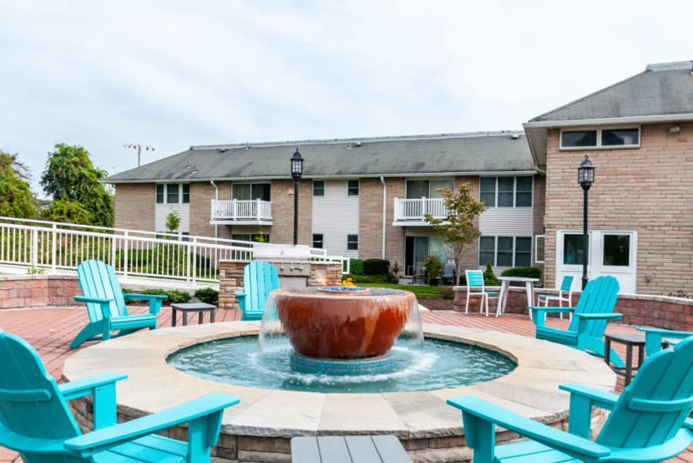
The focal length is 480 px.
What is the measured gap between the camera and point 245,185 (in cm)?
2659

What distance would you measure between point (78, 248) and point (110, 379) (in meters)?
11.0

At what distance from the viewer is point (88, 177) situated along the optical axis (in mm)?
41796

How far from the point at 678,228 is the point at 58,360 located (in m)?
15.2

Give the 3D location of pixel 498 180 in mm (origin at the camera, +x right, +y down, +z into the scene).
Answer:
(7234, -2433, 22836)

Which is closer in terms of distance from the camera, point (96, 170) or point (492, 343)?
point (492, 343)

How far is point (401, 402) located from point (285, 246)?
8726 millimetres

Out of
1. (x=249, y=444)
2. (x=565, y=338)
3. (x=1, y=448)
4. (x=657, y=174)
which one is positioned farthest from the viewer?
(x=657, y=174)

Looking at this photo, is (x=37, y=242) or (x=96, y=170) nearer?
(x=37, y=242)

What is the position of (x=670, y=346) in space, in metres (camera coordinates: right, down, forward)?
(3.70, 1.31, 5.47)

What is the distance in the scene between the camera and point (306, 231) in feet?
84.1

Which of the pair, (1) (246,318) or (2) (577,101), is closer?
(1) (246,318)

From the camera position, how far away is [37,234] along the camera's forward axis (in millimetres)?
11716

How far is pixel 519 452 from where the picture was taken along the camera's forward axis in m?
2.46

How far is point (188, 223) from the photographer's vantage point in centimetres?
2691

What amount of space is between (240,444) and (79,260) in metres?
11.2

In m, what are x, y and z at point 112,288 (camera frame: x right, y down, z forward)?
(-3.40, 0.83, 6.98)

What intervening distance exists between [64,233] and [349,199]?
14683mm

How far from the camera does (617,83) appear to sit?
53.4ft

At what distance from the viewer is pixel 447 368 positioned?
5.18 metres

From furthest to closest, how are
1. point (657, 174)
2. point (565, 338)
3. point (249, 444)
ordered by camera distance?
1. point (657, 174)
2. point (565, 338)
3. point (249, 444)

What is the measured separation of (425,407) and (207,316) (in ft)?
26.8

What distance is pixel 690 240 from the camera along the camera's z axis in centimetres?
1354
